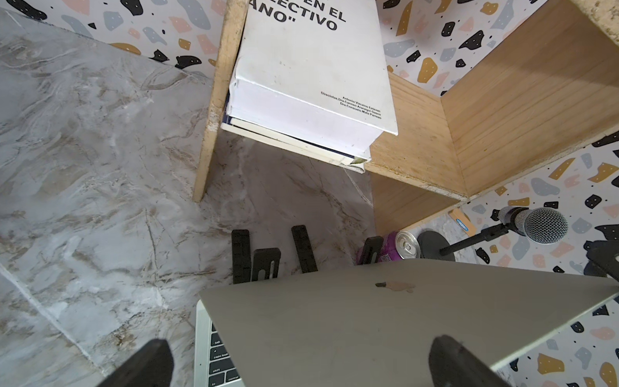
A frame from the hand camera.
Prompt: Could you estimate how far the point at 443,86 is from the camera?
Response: roughly 63.4 centimetres

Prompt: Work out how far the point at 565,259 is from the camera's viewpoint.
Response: roughly 59.2 centimetres

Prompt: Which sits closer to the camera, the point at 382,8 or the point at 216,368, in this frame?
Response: the point at 216,368

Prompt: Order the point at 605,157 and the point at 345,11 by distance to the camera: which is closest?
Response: the point at 345,11

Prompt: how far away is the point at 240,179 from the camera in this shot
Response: roughly 48.3 centimetres

